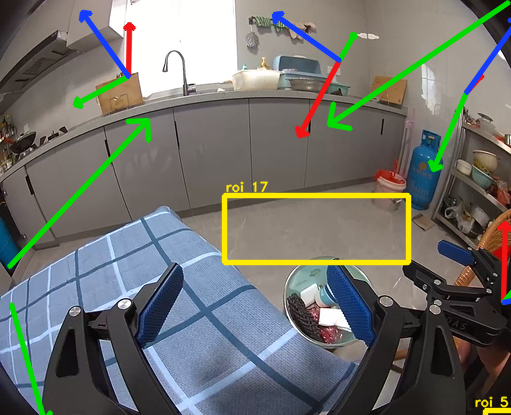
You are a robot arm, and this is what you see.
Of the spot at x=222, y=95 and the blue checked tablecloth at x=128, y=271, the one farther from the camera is the spot at x=222, y=95.
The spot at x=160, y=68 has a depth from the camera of 1.164 m.
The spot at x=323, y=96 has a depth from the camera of 1.105 m.
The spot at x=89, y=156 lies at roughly 0.854 m from the camera.
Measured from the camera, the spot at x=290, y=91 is 1.034 m away.
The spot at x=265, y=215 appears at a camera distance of 1.323 m.
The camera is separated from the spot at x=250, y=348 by 0.209 m.
